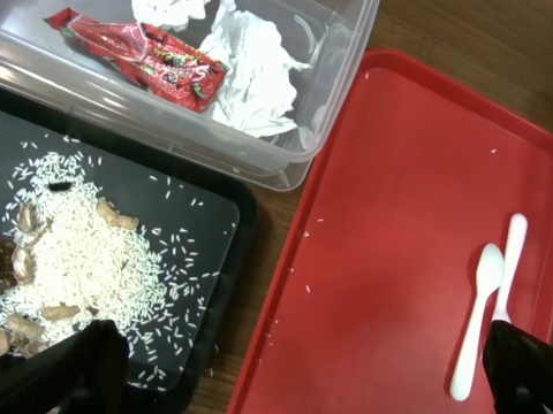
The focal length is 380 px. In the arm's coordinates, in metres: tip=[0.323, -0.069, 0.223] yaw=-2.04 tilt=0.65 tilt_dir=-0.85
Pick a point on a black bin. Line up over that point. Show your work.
Black bin: at (202, 197)
Spot straight below the gripper: (231, 285)
Error right in the picture ~ -0.027 m
Error up in the picture ~ 0.073 m
Picture right, in the arm's axes = (cos(yaw), sin(yaw)) = (cos(-2.04), sin(-2.04)) = (-0.452, -0.892)
Picture up, in the arm's axes = (-sin(yaw), cos(yaw)) = (0.892, -0.452)
Move = error right * picture right + error up * picture up = -0.027 * (-0.452, -0.892) + 0.073 * (0.892, -0.452) = (0.077, -0.009) m
Target = tip + move = (0.323, -0.069) + (0.077, -0.009) = (0.400, -0.078) m
Distance to move = sqrt(0.077**2 + (-0.009)**2) = 0.078 m
Already lined up (within 0.02 m)? 0.078 >= 0.02, so no
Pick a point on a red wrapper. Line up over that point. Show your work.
Red wrapper: at (150, 52)
Spot straight below the gripper: (231, 285)
Error right in the picture ~ -0.073 m
Error up in the picture ~ 0.186 m
Picture right, in the arm's axes = (cos(yaw), sin(yaw)) = (cos(-2.04), sin(-2.04)) = (-0.452, -0.892)
Picture up, in the arm's axes = (-sin(yaw), cos(yaw)) = (0.892, -0.452)
Move = error right * picture right + error up * picture up = -0.073 * (-0.452, -0.892) + 0.186 * (0.892, -0.452) = (0.199, -0.019) m
Target = tip + move = (0.323, -0.069) + (0.199, -0.019) = (0.522, -0.088) m
Distance to move = sqrt(0.199**2 + (-0.019)**2) = 0.200 m
Already lined up (within 0.02 m)? 0.200 >= 0.02, so no
